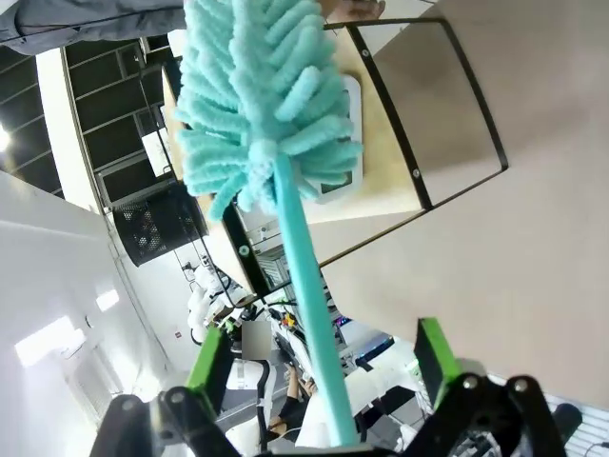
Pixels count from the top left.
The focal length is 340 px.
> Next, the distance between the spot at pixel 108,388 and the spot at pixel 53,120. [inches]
~198.6 in.
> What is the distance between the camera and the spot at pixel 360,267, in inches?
~34.2 in.
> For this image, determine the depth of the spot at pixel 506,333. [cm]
~47.4 cm.
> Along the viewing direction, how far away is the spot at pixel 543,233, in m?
~0.355 m.
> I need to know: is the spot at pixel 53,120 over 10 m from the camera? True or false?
False.
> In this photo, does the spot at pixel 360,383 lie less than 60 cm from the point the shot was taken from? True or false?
False.
